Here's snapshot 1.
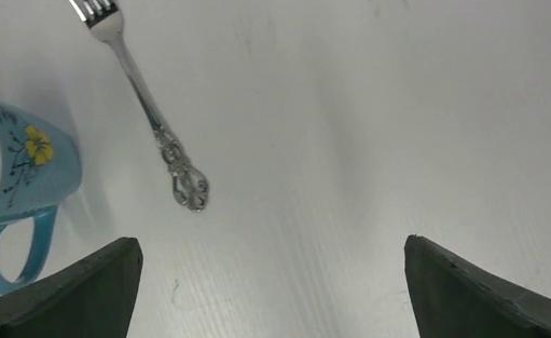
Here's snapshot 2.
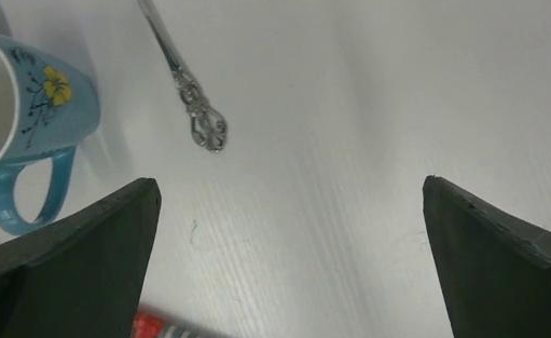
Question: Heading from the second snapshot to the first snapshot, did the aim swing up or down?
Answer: up

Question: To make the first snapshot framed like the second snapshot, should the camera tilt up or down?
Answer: down

